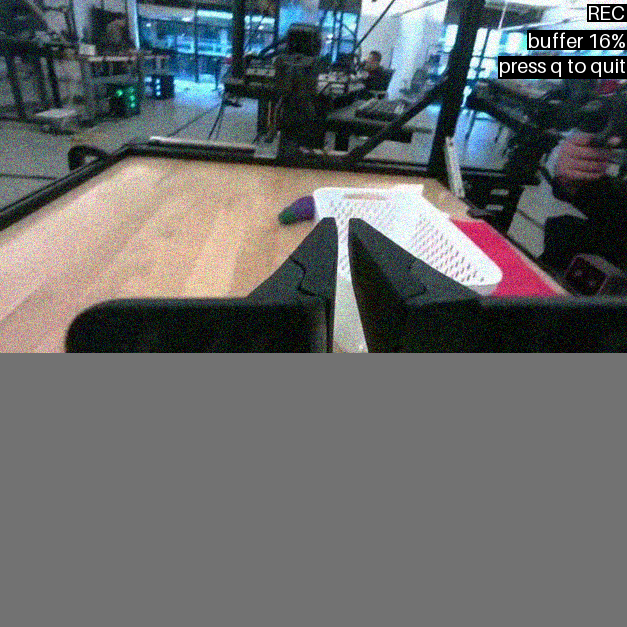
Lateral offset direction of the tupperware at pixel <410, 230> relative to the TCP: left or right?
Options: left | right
right
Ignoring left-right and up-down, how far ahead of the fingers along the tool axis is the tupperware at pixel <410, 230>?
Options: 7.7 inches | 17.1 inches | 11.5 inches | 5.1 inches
11.5 inches
